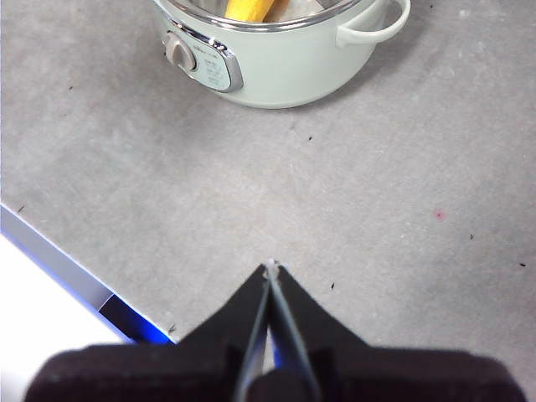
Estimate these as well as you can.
1. Could you estimate how far the pot is from the camera? Roughly is fine. Use a full sentence.
The distance between the camera and the pot comes out to 350 millimeters.
2. Along its longest axis, how long is the round knob? Roughly is fine. Use a full sentence.
Along its longest axis, the round knob measures 40 millimeters.
